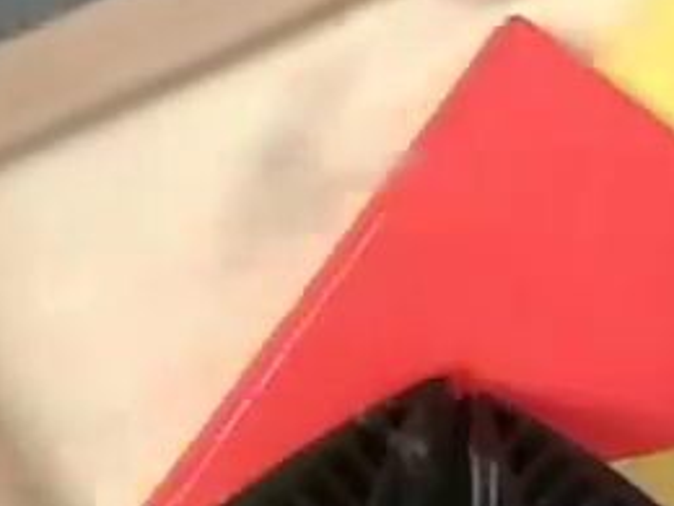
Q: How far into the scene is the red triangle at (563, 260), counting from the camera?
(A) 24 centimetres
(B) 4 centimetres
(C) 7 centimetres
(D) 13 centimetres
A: D
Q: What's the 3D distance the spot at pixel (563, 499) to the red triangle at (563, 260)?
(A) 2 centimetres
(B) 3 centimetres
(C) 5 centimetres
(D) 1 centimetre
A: B
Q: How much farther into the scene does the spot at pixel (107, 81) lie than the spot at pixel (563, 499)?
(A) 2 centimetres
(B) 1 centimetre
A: A
